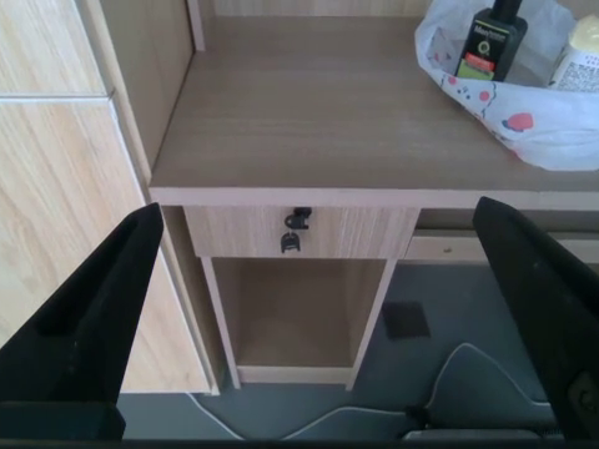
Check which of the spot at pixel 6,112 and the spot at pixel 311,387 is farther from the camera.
The spot at pixel 311,387.
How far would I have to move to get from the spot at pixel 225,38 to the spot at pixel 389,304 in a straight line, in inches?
31.1 in.
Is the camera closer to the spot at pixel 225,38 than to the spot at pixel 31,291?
No.
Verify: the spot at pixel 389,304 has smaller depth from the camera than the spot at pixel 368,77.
No.
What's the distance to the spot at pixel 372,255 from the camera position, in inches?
22.7 in.
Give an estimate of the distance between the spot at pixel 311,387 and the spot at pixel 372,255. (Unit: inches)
21.9 in.
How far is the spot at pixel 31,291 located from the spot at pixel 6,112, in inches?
12.9 in.
